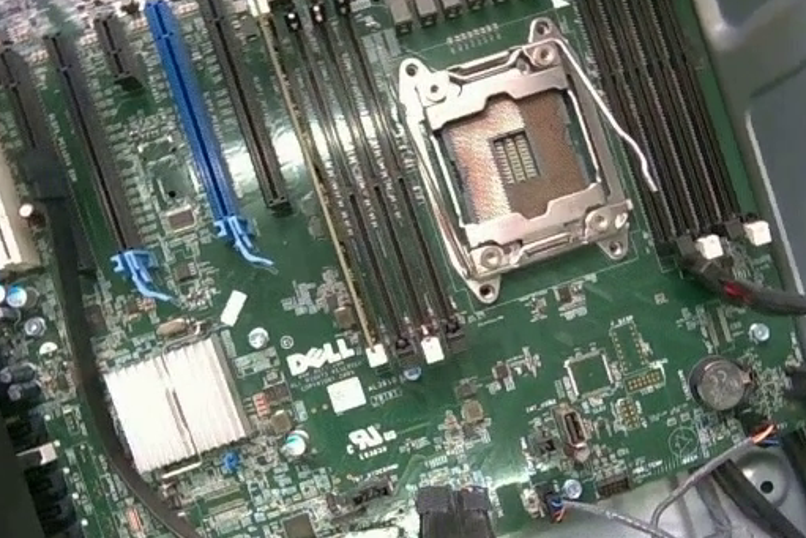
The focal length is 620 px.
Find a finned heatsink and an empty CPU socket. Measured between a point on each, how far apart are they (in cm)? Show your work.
Finned heatsink: at (177, 399), depth ≈ 23.8 cm
Empty CPU socket: at (516, 152), depth ≈ 25.1 cm
Difference in the image plane ≈ 16.5 cm
Depth difference = 25.1 - 23.8 = 1.3 cm
Distance = √(difference in the image plane² + depth difference²) = √(16.5² + 1.3²) = 16.6 cm
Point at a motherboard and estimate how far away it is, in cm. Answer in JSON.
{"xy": [391, 396], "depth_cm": 25.1}
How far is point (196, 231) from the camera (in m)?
0.248
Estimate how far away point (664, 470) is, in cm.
25.6
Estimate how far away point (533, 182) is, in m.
0.250
